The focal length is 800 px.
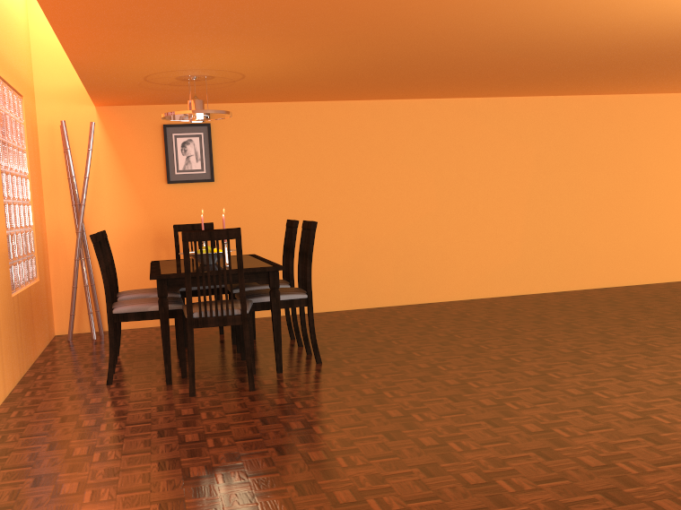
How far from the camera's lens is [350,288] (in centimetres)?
658

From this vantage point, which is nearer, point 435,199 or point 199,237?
point 199,237

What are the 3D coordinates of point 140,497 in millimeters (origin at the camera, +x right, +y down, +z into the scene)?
(-632, 769, 2511)

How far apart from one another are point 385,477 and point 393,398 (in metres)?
1.02

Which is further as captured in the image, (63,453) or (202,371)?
(202,371)

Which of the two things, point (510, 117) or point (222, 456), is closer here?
point (222, 456)

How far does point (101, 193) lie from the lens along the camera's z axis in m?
6.10

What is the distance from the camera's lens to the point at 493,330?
17.2 feet

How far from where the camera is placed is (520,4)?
3.49 meters

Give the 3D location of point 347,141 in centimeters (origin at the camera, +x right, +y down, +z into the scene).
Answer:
(6, -93, 651)

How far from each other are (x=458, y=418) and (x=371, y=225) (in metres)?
3.51

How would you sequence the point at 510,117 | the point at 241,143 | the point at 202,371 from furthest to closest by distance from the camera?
the point at 510,117, the point at 241,143, the point at 202,371

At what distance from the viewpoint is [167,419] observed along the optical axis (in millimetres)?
3434

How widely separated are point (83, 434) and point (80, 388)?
3.03ft

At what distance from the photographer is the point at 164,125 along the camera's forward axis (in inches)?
242

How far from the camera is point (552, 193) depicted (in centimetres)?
696

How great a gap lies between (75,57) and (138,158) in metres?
2.01

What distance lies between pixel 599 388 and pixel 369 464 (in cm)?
137

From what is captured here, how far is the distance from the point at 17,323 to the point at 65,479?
2027 millimetres

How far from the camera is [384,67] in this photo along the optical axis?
16.3 feet

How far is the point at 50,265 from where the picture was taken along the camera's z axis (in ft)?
19.8

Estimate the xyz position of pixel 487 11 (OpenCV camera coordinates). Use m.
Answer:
(0.66, -1.09, 3.58)

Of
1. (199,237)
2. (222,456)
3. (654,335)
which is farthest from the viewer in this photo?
(654,335)
